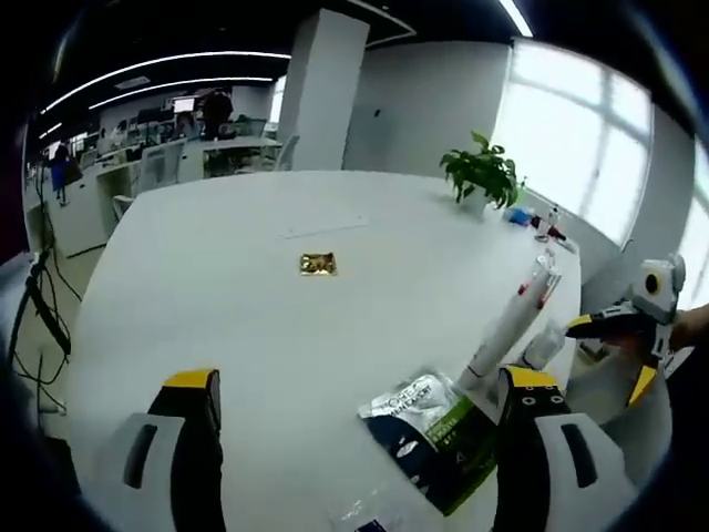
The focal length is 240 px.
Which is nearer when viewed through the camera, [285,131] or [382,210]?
[382,210]

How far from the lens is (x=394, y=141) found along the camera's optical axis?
2.863m

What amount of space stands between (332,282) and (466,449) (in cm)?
31.0

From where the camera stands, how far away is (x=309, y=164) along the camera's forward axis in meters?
2.801

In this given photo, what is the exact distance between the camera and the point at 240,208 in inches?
22.31

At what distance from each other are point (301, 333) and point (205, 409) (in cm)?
22.6

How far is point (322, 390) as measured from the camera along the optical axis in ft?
0.736

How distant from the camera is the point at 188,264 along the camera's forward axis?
344 millimetres

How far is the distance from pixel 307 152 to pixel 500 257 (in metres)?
2.731

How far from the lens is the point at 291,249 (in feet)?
1.443

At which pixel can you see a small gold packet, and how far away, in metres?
(318, 264), 0.414 metres

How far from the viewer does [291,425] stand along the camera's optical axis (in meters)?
0.184

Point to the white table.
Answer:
(221, 277)

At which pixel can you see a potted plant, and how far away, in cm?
(482,173), 81.5 cm

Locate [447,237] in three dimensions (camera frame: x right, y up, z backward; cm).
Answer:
(24.6, 8.0, -62.8)

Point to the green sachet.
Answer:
(434, 438)

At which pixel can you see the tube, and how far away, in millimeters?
(501,335), 198 millimeters

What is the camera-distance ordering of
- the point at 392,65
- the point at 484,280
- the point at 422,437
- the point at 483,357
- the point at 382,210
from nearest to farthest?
1. the point at 422,437
2. the point at 483,357
3. the point at 484,280
4. the point at 382,210
5. the point at 392,65

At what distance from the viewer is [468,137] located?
6.975 feet

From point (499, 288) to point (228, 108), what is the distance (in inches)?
173.67

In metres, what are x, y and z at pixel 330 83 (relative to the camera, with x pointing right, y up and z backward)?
(-0.353, 2.221, -2.215)

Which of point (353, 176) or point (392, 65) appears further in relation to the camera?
point (392, 65)
